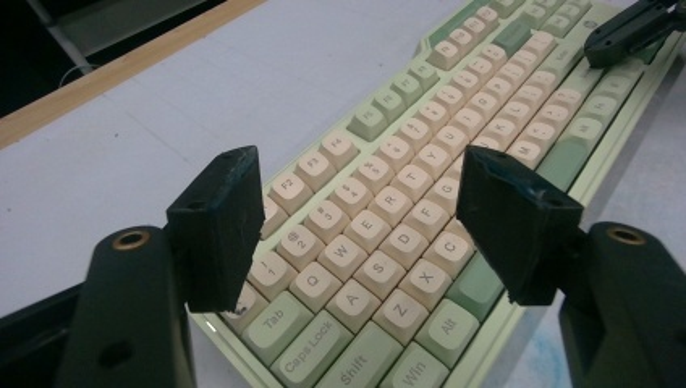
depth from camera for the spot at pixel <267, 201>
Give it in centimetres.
17.9cm.

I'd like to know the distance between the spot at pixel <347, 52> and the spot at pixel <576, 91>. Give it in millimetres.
194mm.

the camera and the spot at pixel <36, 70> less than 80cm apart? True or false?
False.

